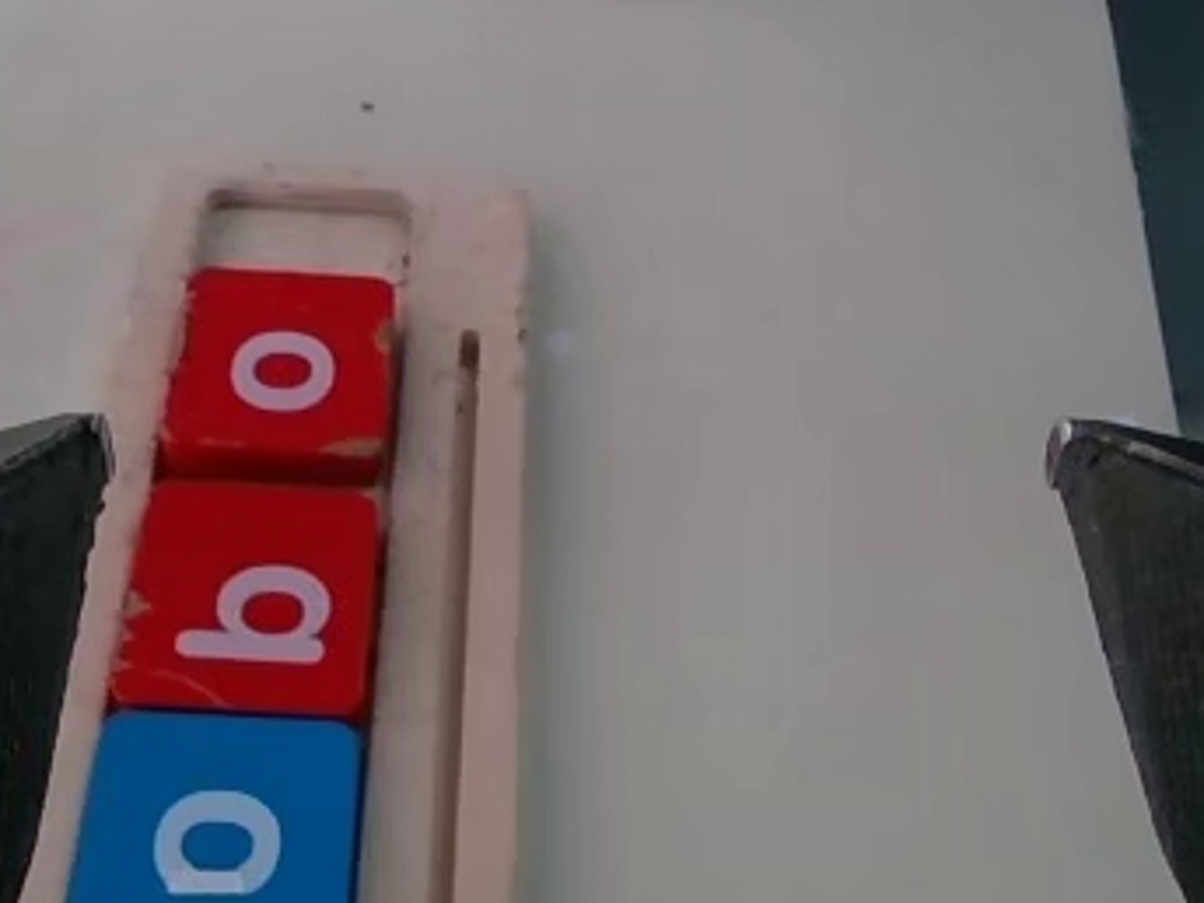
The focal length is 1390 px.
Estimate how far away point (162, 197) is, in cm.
21.9
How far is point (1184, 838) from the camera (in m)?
0.086
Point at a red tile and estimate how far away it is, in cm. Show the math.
Position in the image: (285, 383)
Edges: (176, 370), (393, 382)
Span in the image = √((393 − 176)² + (382 − 370)²) = 217 px
Physical span ≈ 3.0 cm
Depth = focal length × physical span / span in the image = 1390 × 3.0 / 217 = 19.2 cm
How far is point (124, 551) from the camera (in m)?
0.181
